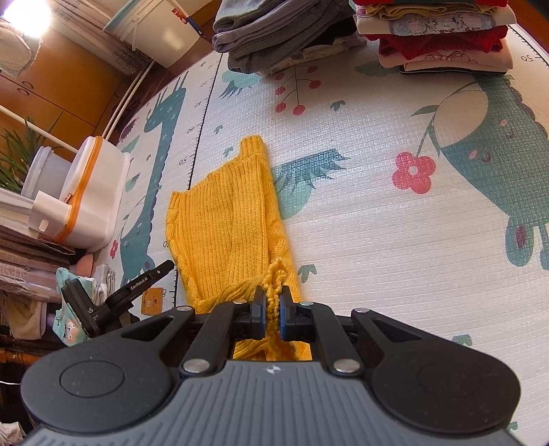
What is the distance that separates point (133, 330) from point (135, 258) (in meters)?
0.575

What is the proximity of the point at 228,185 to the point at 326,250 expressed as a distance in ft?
0.660

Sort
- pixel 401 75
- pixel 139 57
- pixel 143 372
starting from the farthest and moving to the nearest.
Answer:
pixel 139 57
pixel 401 75
pixel 143 372

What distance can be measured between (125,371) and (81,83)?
187.0 centimetres

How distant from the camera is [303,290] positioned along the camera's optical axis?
0.305m

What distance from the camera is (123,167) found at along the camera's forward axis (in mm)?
785

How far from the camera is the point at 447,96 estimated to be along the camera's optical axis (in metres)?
0.258

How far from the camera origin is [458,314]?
0.197 m

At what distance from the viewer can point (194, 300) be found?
0.367 metres

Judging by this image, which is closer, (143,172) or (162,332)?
(162,332)

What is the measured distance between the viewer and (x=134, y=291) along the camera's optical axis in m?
0.327

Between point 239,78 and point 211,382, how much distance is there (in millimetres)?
664

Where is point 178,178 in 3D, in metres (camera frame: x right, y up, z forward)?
(-0.211, 0.121, 0.550)

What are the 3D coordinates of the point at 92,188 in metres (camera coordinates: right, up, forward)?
(-0.567, 0.138, 0.658)

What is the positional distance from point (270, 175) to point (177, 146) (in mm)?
365

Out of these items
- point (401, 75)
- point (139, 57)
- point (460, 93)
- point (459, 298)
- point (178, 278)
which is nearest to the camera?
point (459, 298)

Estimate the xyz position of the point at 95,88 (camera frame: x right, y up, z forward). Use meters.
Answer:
(-1.165, 0.946, 1.192)

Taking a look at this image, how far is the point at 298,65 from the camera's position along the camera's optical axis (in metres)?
0.451

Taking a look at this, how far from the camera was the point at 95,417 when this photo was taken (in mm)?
31

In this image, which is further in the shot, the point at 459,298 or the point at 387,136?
the point at 387,136

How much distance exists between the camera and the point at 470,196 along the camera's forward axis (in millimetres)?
220

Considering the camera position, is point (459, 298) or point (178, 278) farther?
point (178, 278)

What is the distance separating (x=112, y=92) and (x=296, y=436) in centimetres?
195.3
